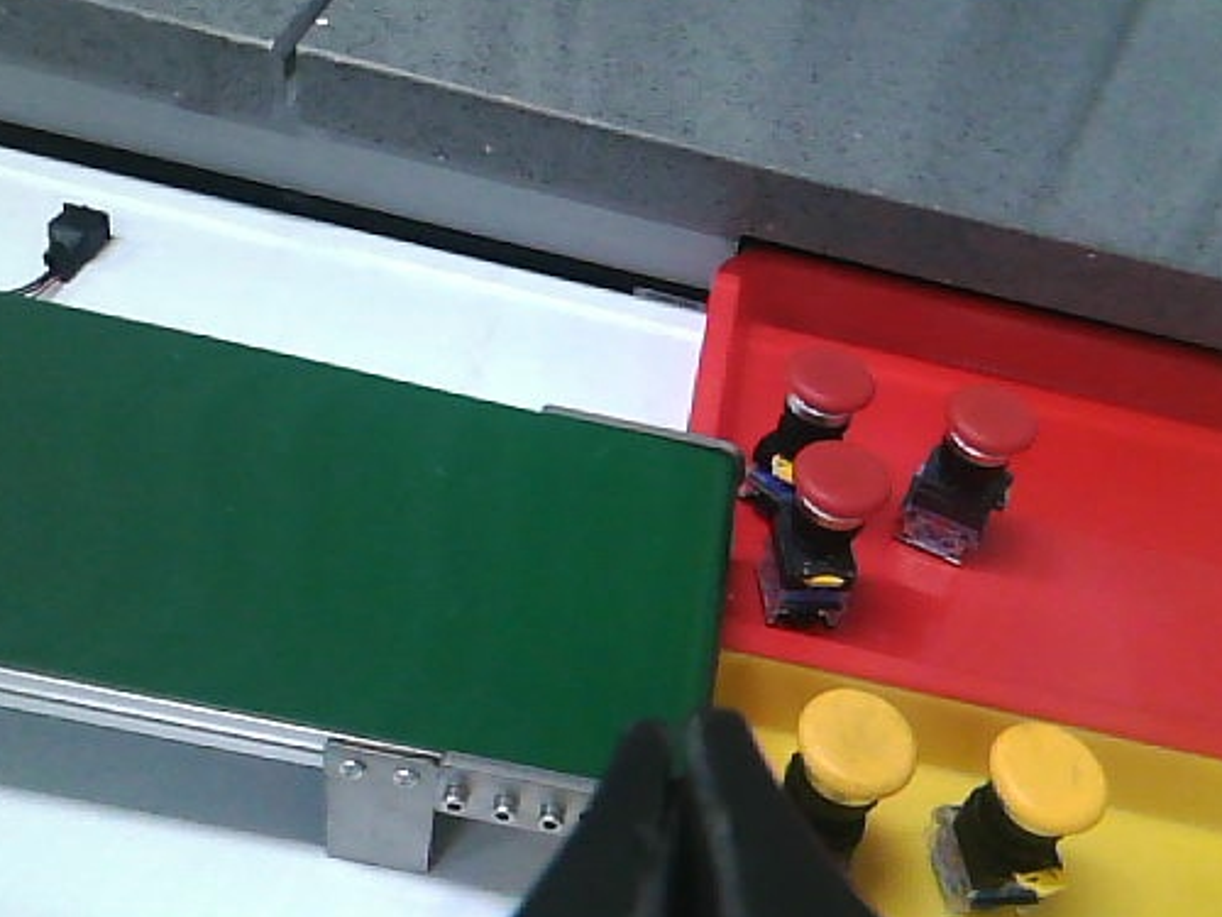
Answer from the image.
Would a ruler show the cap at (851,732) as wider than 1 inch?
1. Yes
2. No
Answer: 1
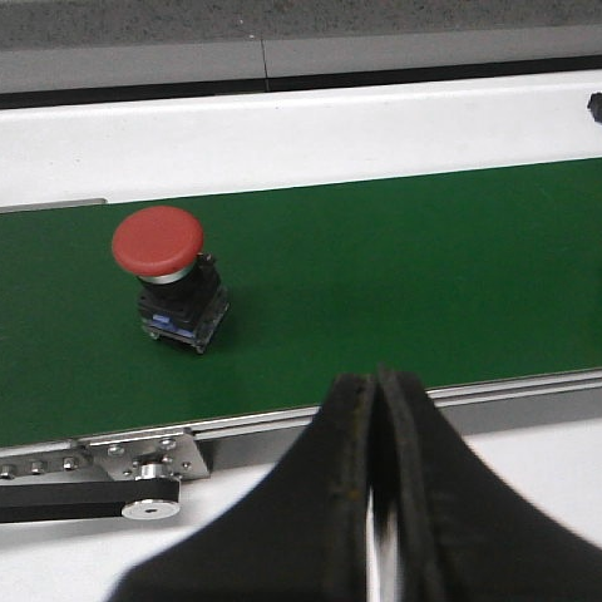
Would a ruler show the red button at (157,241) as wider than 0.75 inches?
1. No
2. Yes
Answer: 2
